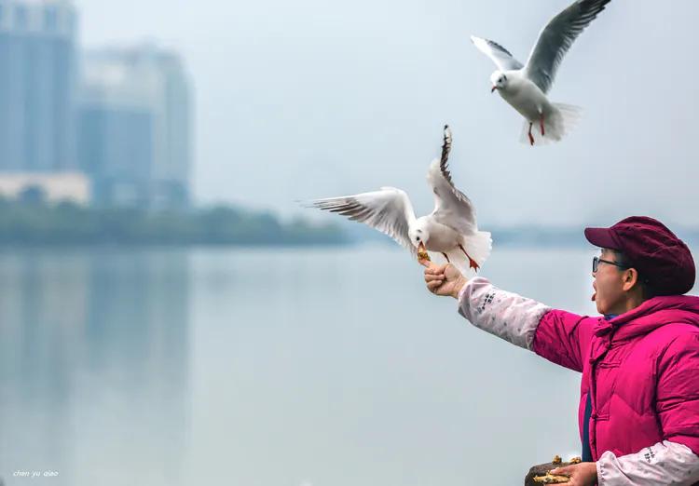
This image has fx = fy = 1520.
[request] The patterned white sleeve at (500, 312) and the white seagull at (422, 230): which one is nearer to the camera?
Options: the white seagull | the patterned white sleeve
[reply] the patterned white sleeve
